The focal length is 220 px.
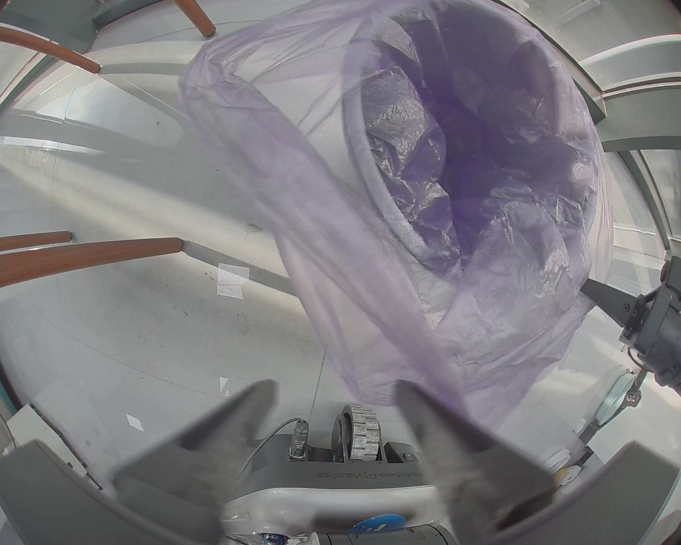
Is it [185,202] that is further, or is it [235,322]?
[235,322]

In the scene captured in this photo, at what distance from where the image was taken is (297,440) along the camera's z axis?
1.059 ft

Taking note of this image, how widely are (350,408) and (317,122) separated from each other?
20.47 inches

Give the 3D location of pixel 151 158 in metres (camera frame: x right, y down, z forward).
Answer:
(-0.338, -0.209, 0.279)

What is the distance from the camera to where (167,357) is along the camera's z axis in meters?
0.38

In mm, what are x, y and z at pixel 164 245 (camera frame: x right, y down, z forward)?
(-270, -43, 271)

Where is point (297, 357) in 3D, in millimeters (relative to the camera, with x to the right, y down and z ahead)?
(-81, 164, 396)

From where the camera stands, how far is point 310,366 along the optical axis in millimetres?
403

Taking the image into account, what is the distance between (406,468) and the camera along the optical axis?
0.29m

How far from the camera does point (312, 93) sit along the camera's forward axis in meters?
0.28

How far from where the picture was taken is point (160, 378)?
0.39m

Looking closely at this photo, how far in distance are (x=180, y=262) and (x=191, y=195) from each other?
121 mm

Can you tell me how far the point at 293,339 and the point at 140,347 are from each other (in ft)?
1.26

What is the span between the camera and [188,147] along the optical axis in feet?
0.93

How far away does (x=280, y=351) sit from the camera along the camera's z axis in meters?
0.39

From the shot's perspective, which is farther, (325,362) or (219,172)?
(325,362)

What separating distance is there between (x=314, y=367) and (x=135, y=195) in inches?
19.02

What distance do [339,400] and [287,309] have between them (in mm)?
243

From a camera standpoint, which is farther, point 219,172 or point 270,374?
point 270,374

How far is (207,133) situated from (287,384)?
0.50 meters

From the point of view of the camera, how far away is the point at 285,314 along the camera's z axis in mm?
371
